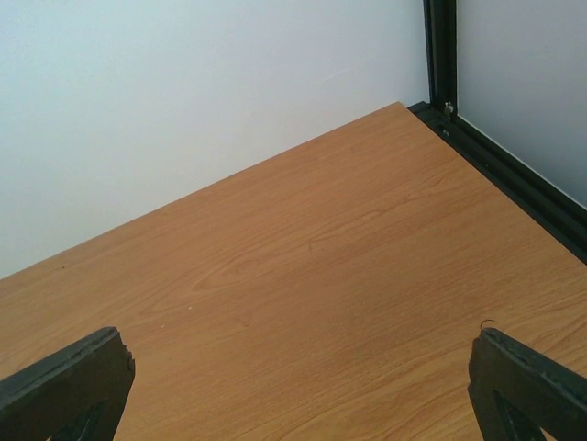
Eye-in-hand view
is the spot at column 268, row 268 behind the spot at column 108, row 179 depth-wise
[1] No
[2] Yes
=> 1
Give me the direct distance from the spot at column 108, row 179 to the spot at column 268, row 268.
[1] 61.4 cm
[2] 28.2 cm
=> 2
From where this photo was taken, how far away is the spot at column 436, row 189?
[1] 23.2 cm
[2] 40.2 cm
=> 2
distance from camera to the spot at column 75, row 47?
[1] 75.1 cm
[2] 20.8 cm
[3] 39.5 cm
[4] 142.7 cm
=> 3
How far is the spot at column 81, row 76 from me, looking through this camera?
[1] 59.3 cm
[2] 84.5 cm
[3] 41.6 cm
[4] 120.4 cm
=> 3
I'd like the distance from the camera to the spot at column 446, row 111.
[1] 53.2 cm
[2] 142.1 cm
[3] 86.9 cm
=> 1
